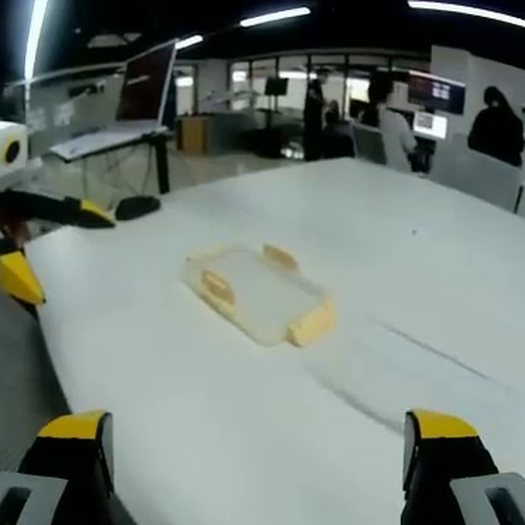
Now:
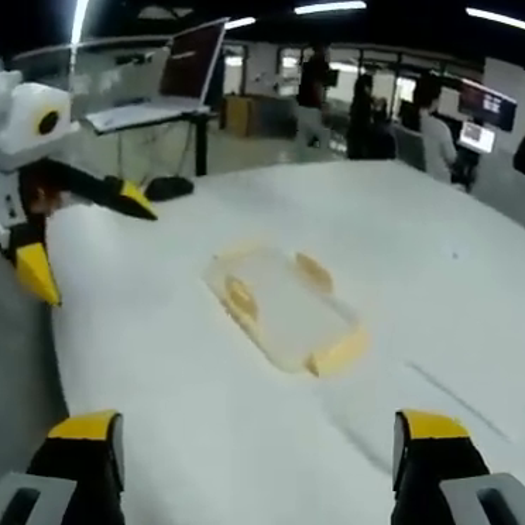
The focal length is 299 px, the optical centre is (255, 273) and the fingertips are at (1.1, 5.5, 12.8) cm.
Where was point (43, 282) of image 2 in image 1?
[26, 283]
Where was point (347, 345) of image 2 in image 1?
[321, 317]
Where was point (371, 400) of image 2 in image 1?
[356, 361]
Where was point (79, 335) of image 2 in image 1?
[64, 339]
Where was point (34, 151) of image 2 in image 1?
[2, 180]
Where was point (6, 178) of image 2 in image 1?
out of view
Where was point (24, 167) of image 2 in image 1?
out of view
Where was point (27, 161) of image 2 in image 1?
out of view
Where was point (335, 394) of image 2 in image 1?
[317, 360]
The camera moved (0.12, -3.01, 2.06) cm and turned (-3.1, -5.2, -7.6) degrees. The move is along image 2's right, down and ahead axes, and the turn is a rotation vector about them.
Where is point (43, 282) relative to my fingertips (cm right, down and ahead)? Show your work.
Same point in image 1: (26, 283)
Lens distortion: too large to triangulate
Depth by eye ≈ 16.8 cm
Right of the camera ≈ -14.6 cm
Down from the camera ≈ 0.6 cm
From the fingertips = (right, down, depth) − fingertips = (-14.6, 0.6, 16.8) − (1.1, 5.5, 12.8) = (-15.7, -4.9, 4.0) cm
Between the fingers? no
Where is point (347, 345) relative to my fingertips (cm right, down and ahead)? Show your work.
Same point in image 1: (321, 317)
Lens distortion: too large to triangulate
Depth by eye ≈ 27.4 cm
Right of the camera ≈ 8.9 cm
Down from the camera ≈ 7.0 cm
From the fingertips = (right, down, depth) − fingertips = (8.9, 7.0, 27.4) − (1.1, 5.5, 12.8) = (7.8, 1.5, 14.6) cm
Between the fingers? no
